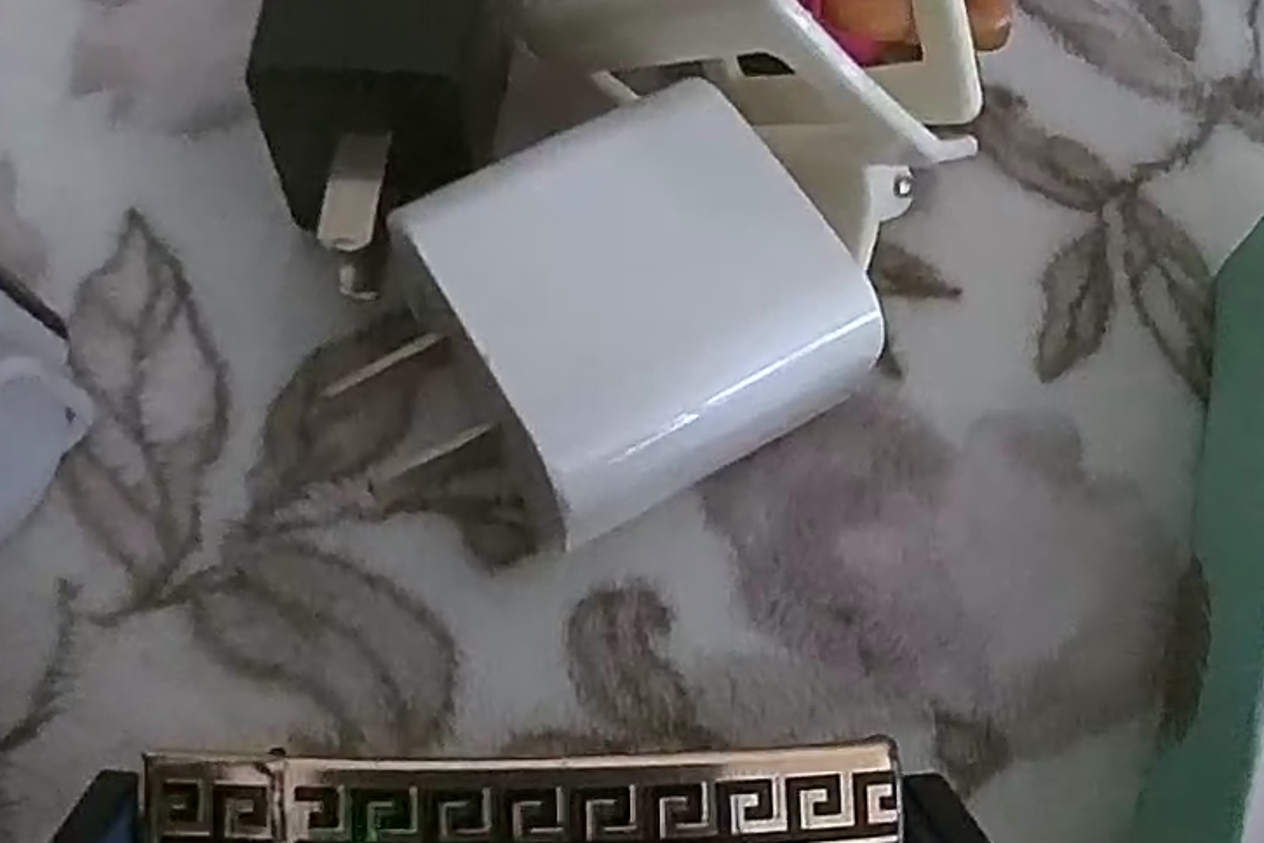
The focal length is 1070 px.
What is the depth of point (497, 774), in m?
0.10
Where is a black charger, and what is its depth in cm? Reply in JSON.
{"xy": [378, 65], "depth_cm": 10.8}
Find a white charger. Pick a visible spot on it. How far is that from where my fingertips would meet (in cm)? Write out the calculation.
Where the fingertips would meet: pixel (518, 789), depth ≈ 12.9 cm
White charger: pixel (648, 300), depth ≈ 10.9 cm
Ahead = object depth − fingertip depth = 10.9 − 12.9 = -2.0 cm
Right of the fingertips ≈ 1.3 cm
Down from the fingertips ≈ -5.7 cm
Straight-line distance = √(ahead² + right² + down²) = √((-2.0)² + 1.3² + (-5.7)²) = 6.2 cm
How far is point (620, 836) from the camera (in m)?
0.10
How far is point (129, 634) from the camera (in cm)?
12.3
